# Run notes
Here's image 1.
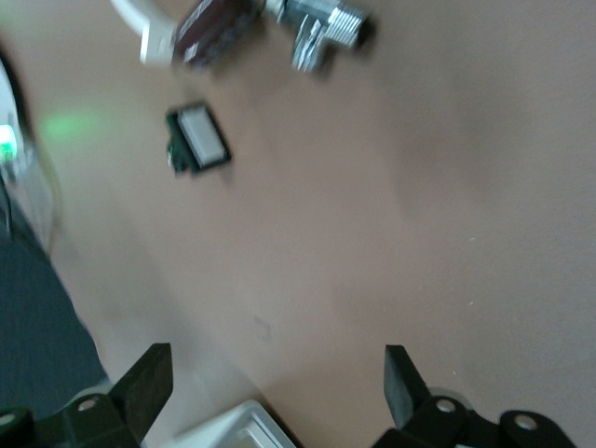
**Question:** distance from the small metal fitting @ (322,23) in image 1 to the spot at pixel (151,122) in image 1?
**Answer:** 20.4 cm

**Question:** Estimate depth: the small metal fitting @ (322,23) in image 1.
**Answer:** 18.8 cm

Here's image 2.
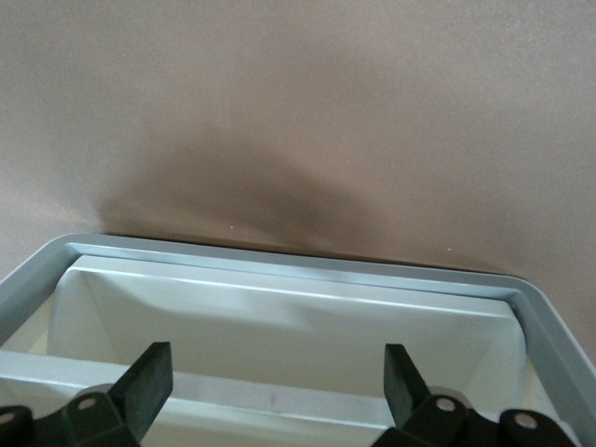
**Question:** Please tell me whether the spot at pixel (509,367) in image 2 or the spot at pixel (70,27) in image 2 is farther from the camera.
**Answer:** the spot at pixel (509,367) in image 2

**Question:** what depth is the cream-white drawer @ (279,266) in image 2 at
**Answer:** 20.2 cm

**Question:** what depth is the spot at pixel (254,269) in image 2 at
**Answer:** 20.5 cm

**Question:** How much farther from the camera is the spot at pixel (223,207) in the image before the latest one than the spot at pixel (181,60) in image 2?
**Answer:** 15.2 cm

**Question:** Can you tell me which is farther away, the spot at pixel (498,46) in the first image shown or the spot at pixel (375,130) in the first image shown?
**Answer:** the spot at pixel (375,130) in the first image shown

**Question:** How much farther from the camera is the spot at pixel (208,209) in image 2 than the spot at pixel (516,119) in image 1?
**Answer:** 3.7 cm

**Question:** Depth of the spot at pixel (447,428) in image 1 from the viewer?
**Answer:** 9.5 cm

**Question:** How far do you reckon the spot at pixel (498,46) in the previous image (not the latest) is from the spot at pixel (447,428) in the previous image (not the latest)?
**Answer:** 16.2 cm

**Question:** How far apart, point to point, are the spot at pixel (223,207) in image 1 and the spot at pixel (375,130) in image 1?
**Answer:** 15.8 cm

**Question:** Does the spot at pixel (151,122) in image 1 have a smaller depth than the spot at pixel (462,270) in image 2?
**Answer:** no

